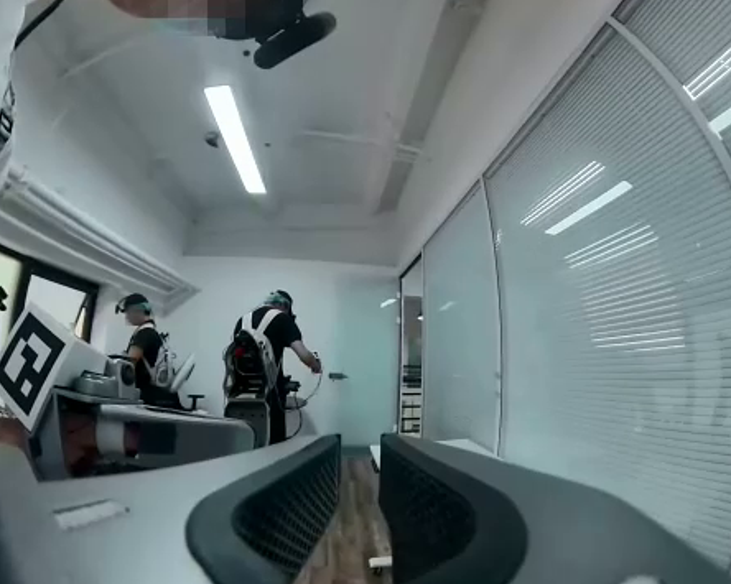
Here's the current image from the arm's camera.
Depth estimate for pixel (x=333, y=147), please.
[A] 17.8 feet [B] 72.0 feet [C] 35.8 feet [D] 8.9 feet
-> D
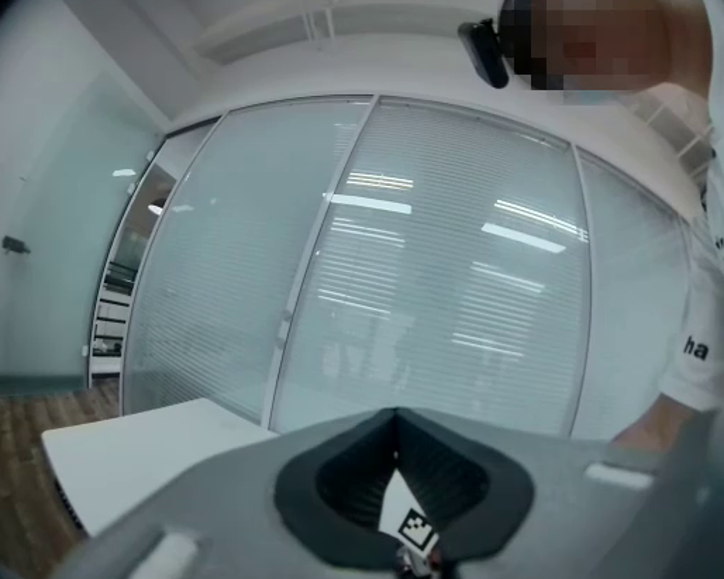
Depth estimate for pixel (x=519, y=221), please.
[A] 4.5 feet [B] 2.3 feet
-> B
